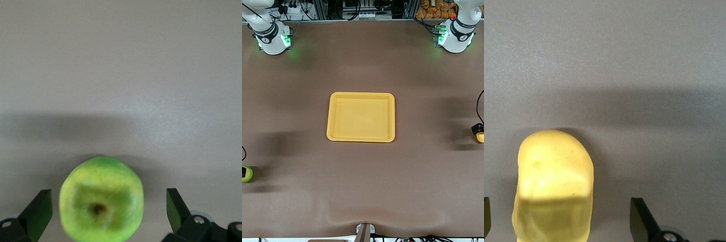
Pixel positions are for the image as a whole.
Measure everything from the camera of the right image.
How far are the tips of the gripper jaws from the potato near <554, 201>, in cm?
roughly 2.4 cm
